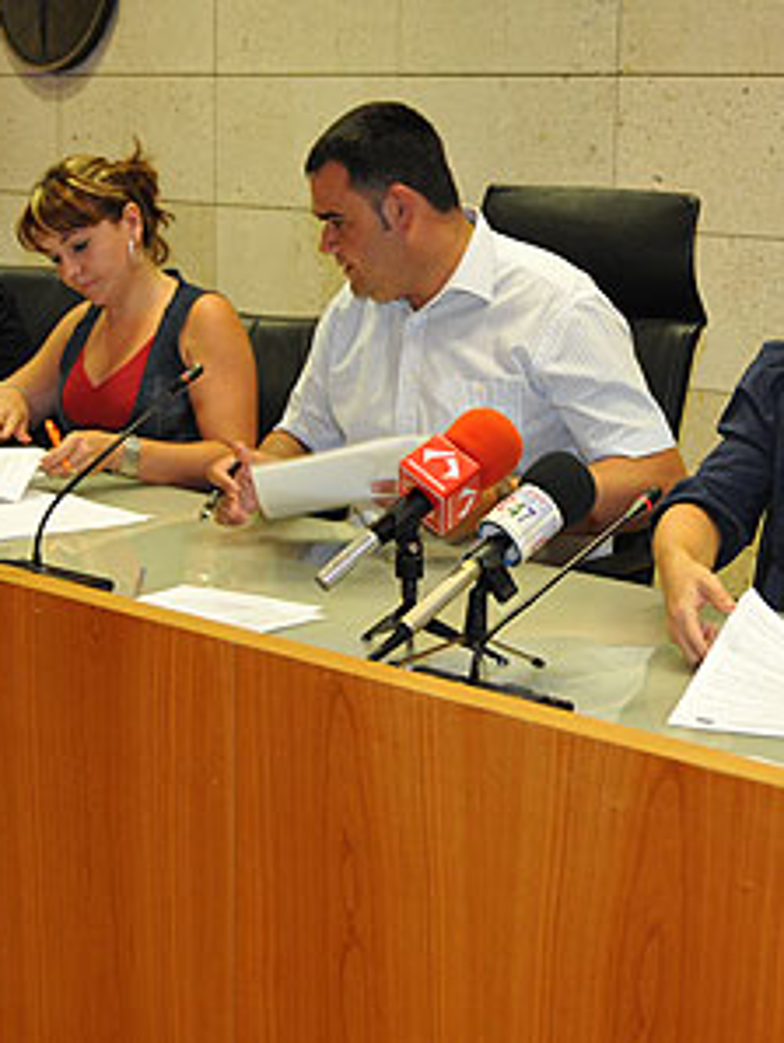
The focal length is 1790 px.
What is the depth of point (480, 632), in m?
1.686
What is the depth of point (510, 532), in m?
1.663
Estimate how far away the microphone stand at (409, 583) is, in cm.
177.6
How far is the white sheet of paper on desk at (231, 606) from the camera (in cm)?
199.8
